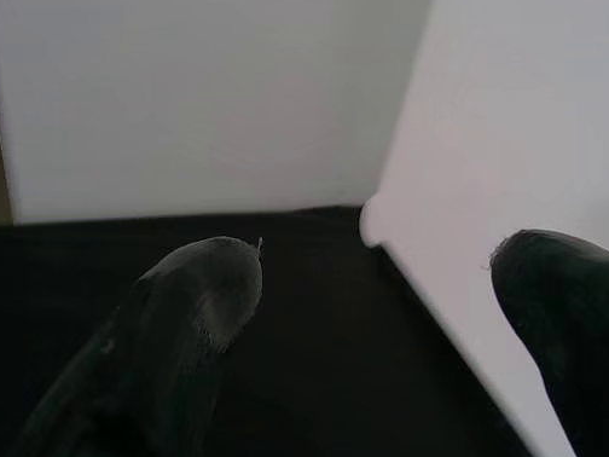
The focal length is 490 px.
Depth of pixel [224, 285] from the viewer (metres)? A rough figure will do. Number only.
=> 0.09
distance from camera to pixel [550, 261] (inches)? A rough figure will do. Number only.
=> 3
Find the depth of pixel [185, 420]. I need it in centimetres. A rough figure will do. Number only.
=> 7
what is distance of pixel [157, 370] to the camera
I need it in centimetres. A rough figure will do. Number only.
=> 6
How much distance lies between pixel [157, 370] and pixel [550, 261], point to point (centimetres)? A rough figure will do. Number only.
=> 6
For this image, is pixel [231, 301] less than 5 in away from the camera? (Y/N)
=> Y.
